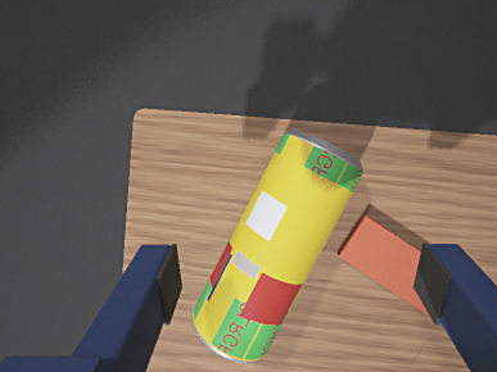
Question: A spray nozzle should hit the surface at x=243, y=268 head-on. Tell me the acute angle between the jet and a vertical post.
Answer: 25°

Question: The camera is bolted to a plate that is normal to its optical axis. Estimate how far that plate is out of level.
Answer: 9°

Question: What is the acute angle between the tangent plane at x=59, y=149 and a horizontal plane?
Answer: 0°

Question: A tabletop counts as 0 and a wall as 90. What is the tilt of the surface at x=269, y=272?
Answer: 5°

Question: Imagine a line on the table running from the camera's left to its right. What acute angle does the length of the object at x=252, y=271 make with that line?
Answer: 63°

